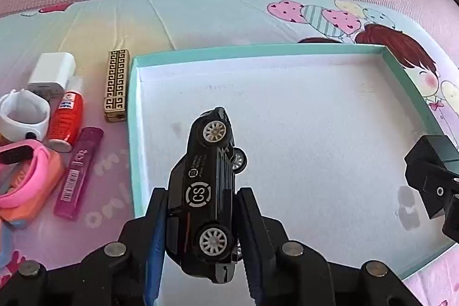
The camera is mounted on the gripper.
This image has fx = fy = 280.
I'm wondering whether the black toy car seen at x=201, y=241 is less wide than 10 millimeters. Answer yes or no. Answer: no
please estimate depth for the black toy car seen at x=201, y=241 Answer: Close to 90 millimeters.
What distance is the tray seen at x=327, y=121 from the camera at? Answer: Estimated at 248 millimeters.
